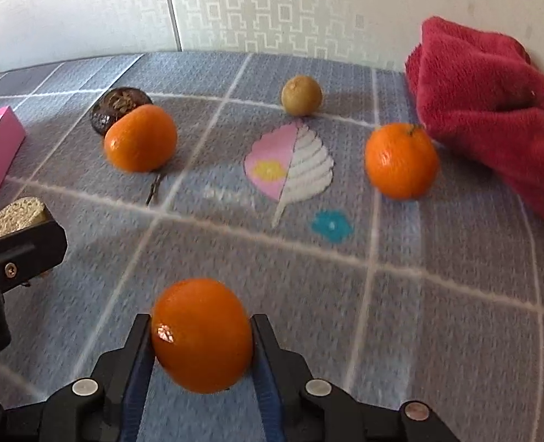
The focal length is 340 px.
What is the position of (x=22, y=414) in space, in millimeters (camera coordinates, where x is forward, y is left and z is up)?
(55, 58, -48)

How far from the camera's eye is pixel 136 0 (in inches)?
9.65

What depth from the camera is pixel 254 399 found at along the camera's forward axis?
0.364 feet

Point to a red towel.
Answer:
[538, 157]

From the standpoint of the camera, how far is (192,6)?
248 mm

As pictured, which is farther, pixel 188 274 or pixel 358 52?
pixel 358 52

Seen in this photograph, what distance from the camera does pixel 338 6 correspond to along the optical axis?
9.06 inches

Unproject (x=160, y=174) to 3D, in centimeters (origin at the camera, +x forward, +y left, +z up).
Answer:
(17.8, 6.1, 2.6)

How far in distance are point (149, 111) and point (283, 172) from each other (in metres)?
0.078

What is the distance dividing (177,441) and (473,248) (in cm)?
16.1

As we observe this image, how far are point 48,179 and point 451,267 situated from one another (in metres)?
0.233

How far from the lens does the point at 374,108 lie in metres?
0.220

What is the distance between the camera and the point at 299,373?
0.283ft

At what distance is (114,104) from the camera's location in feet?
0.617

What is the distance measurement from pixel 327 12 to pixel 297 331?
0.241 m

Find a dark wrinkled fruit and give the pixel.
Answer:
(118, 107)

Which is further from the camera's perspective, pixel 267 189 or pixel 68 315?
pixel 267 189

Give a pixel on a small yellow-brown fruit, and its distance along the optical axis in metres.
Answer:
(300, 94), 0.195 metres

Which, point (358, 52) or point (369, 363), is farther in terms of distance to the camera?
point (358, 52)

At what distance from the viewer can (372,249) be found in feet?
0.498
